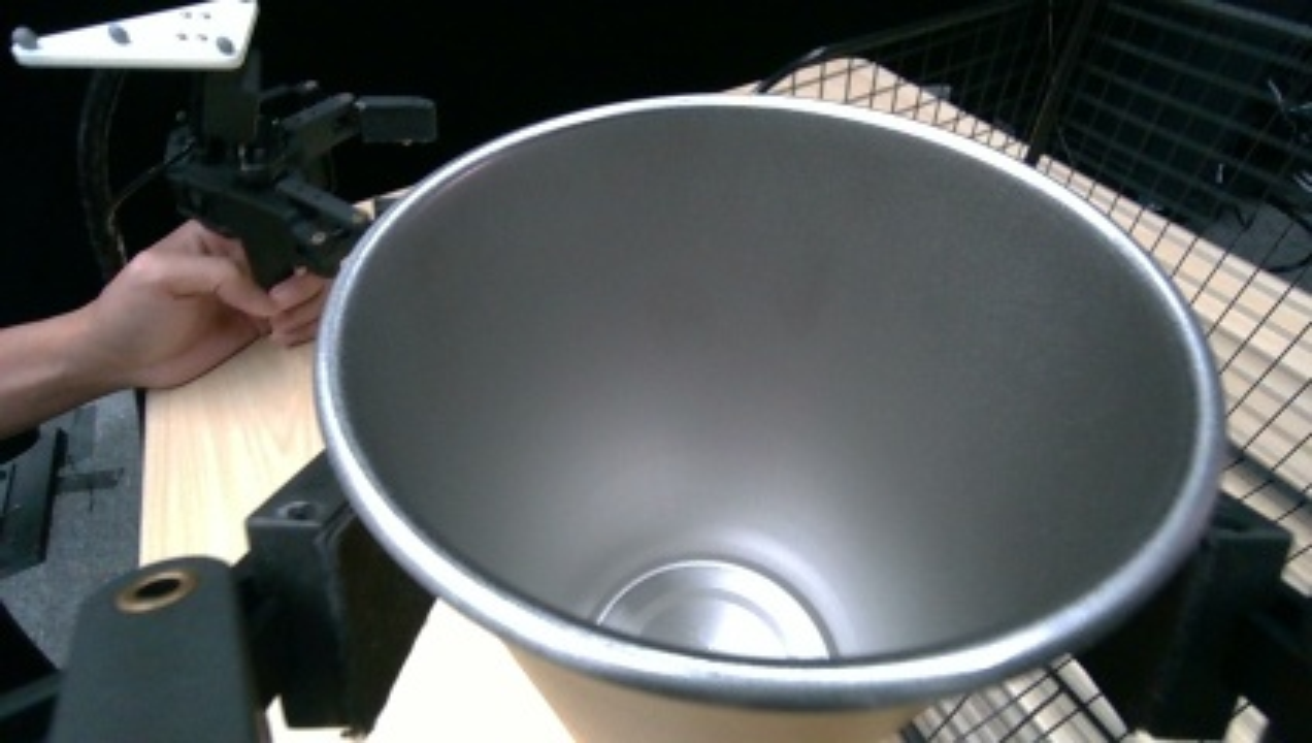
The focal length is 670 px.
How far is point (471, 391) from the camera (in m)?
0.08
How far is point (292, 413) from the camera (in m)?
0.36
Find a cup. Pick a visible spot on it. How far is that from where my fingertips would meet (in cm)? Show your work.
Where the fingertips would meet: at (707, 423), depth ≈ 11.2 cm
Cup: at (775, 416), depth ≈ 11.6 cm
Forward = object depth - fingertip depth = 11.6 - 11.2 = 0.4 cm
Right of the fingertips ≈ 1.2 cm
Down from the fingertips ≈ -0.1 cm
Distance = √(forward² + right² + down²) = √(0.4² + 1.2² + (-0.1)²) = 1.3 cm
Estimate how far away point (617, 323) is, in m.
0.10
